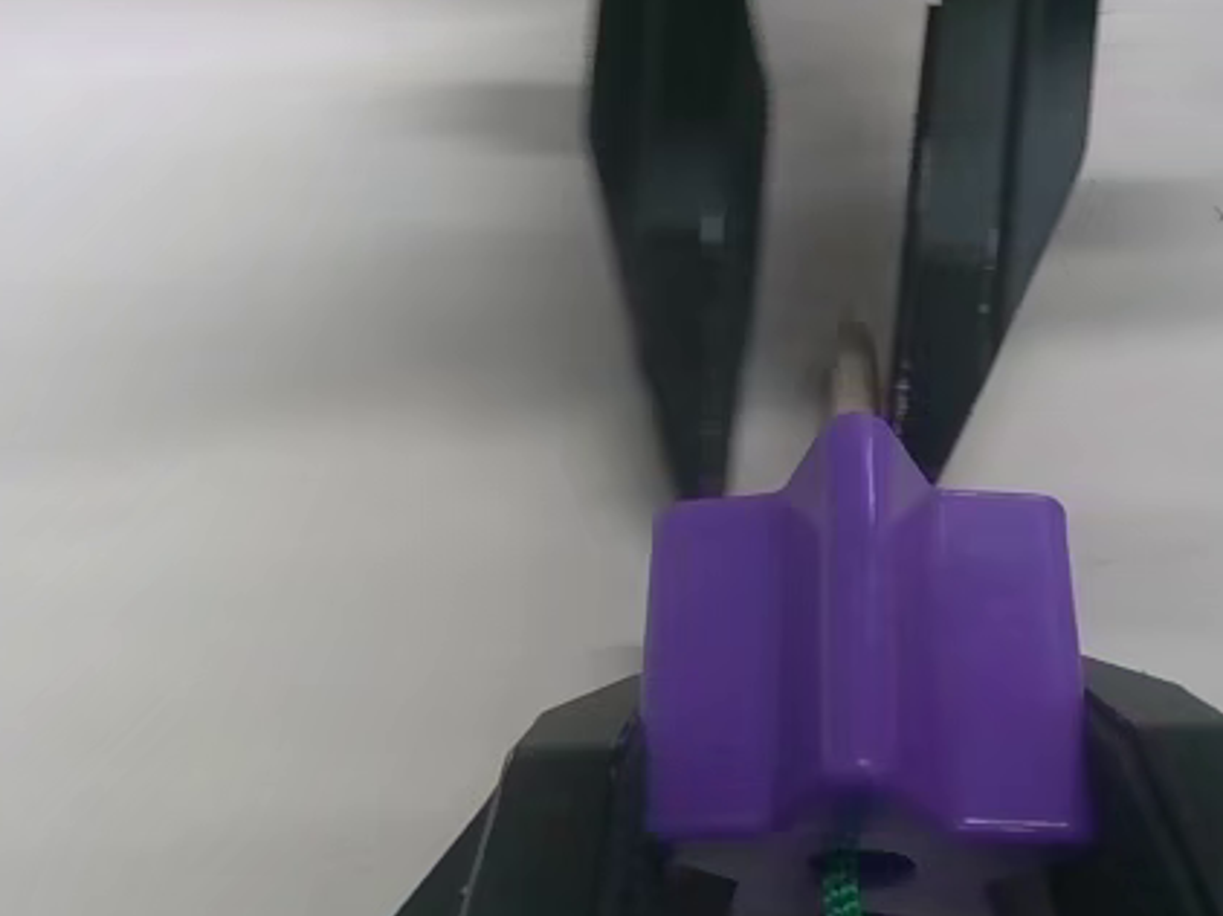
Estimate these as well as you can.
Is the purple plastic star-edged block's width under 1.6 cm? no
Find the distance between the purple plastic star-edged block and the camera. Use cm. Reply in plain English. Its depth is about 8 cm.
